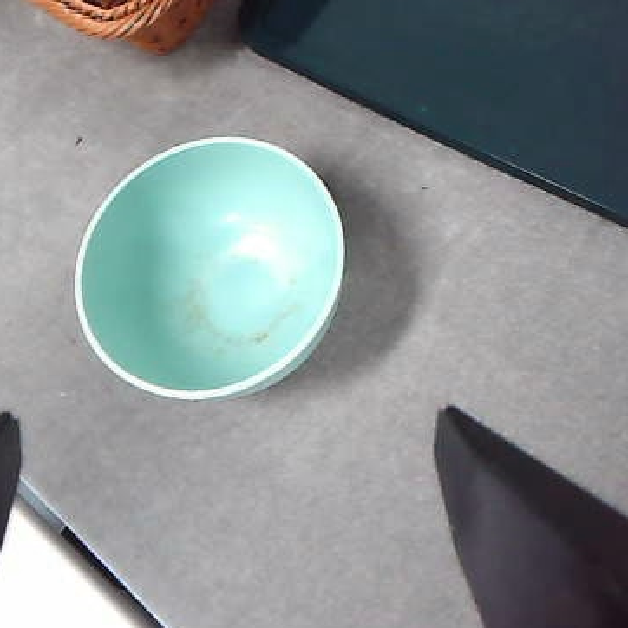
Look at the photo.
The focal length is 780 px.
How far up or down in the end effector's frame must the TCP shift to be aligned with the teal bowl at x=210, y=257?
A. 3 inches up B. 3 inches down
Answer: B.
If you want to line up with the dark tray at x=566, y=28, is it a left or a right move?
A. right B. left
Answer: A.
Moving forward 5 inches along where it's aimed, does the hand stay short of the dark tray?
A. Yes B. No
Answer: A.
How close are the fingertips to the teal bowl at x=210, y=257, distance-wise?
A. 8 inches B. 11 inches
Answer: B.
